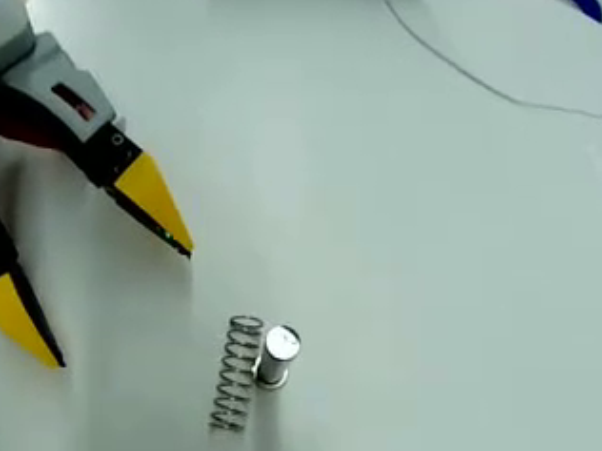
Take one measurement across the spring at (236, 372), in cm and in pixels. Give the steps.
Real size: about 5.4 cm
Edge pixels: (226, 429), (248, 315)
Size in pixels = sqrt((248 - 226)^2 + (429 - 315)^2) = 116 px
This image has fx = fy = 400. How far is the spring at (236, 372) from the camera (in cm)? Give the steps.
Depth = focal length * real size / size in pixels = 400 * 5.4 / 116 = 18.6 cm
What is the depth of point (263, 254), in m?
0.205
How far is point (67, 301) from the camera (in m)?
0.185
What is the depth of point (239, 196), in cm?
21.7
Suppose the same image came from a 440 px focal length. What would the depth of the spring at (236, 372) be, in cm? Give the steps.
Depth = focal length * real size / size in pixels = 440 * 5.4 / 116 = 20.5 cm
